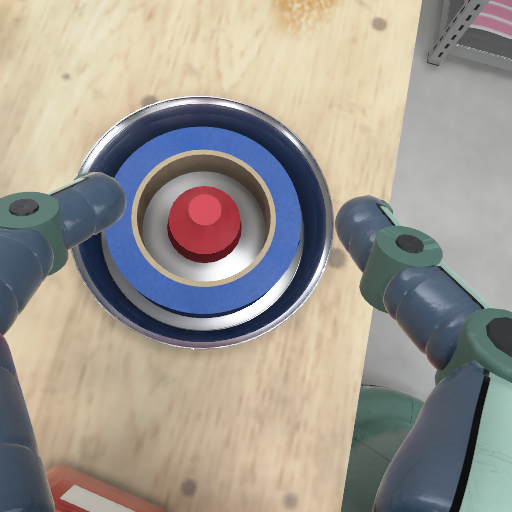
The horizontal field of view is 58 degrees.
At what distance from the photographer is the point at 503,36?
1.36 m

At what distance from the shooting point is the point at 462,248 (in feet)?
4.28

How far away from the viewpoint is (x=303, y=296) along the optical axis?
259 millimetres

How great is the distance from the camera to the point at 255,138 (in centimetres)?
29.7

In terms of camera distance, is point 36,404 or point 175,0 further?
point 175,0

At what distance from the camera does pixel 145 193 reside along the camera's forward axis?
27.0 cm

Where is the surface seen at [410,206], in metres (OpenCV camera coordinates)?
(0.441, -0.141, 1.315)

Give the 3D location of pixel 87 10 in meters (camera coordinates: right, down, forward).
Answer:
(-0.120, -0.175, 0.329)

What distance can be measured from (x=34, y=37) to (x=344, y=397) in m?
0.32

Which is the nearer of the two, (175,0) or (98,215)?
(98,215)

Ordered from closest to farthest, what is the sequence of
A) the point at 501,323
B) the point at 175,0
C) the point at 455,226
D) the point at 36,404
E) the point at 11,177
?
the point at 501,323 < the point at 36,404 < the point at 11,177 < the point at 175,0 < the point at 455,226

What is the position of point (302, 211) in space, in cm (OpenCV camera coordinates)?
(3.0, -2.9, 29.9)

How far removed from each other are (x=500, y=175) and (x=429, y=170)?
0.22 meters

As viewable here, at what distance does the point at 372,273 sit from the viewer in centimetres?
7.9

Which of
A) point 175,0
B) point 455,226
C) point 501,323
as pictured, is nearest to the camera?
point 501,323

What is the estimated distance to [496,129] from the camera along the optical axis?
140.5 cm

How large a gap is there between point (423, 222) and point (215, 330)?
1155 millimetres

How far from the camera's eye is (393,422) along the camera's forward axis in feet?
3.15

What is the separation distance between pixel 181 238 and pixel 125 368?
3.41 inches

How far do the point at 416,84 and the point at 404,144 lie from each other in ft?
0.69

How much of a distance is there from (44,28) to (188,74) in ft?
0.34

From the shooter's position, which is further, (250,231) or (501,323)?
(250,231)

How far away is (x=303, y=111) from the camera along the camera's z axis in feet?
1.08
